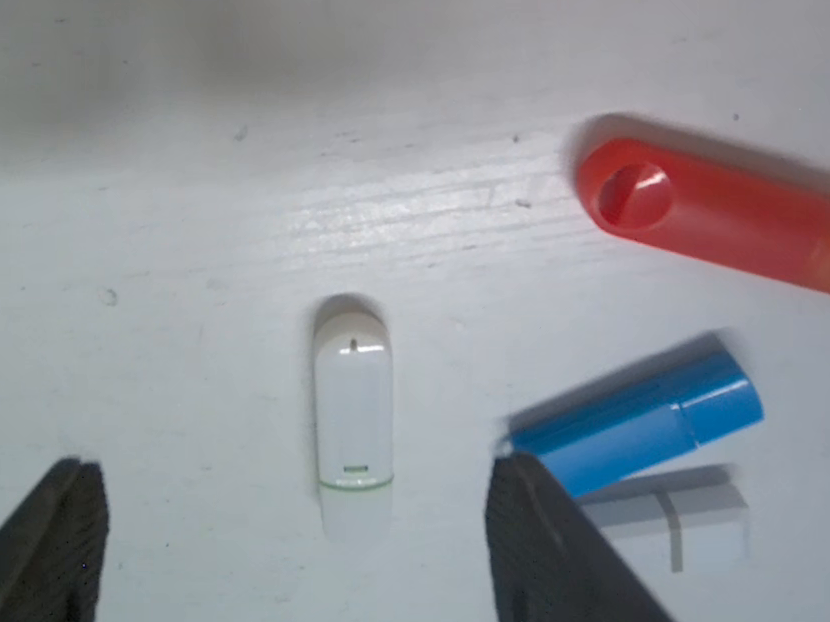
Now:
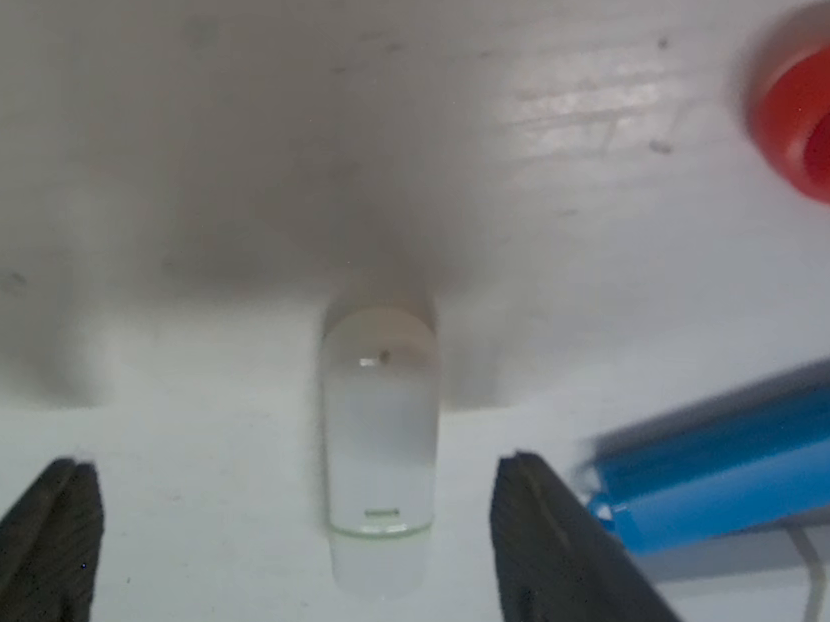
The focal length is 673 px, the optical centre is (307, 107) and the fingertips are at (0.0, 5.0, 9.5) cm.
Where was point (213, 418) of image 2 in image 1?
[235, 401]
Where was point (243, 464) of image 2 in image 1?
[256, 439]
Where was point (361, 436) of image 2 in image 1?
[341, 405]
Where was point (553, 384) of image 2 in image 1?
[474, 373]
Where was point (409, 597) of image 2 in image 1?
[379, 548]
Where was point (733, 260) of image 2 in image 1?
[581, 280]
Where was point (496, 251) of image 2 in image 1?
[427, 275]
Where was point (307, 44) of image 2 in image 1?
[302, 140]
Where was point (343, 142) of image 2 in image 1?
[323, 201]
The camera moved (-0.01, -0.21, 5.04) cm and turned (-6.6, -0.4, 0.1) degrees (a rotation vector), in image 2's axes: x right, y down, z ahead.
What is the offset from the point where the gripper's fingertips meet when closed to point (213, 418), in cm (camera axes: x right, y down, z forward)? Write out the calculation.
Match in image 1: (235, 401)
Lens distortion: small
With the camera's turn undone = (235, 401) rotated by (6.6, 0.4, -0.1) degrees = (243, 313)
Parallax in y = 313 − 418 = -105 px
Pixels from centre = 313 − 107 = 206 px
Depth = (focal length × move down − pixels from centre × move ahead) ÷ parallax = (673 × (-0.21) − 206 × 5.04) ÷ (-105) = (-141.33 − 1038.24) ÷ (-105) = -1179.57 ÷ (-105) = 11.2 cm
Right of the camera ≈ -1.6 cm
Down from the camera ≈ 4.8 cm
Offset = (right, down, depth) − fingertips = (-1.6, 4.8, 11.2) − (0.0, 5.0, 9.5) = (-1.6, -0.2, 1.7) cm
Between the fingers? no
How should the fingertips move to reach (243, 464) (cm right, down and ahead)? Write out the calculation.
Match in image 1: (256, 439)
Lens distortion: small
With the camera's turn undone = (256, 439) rotated by (6.6, 0.4, -0.1) degrees = (264, 347)
Parallax in y = 347 − 464 = -117 px
Pixels from centre = 347 − 107 = 240 px
Depth = (focal length × move down − pixels from centre × move ahead) ÷ parallax = (673 × (-0.21) − 240 × 5.04) ÷ (-117) = (-141.33 − 1209.6) ÷ (-117) = -1350.93 ÷ (-117) = 11.5 cm
Right of the camera ≈ -1.1 cm
Down from the camera ≈ 5.7 cm
Offset = (right, down, depth) − fingertips = (-1.1, 5.7, 11.5) − (0.0, 5.0, 9.5) = (-1.1, 0.7, 2.0) cm
Between the fingers? maybe
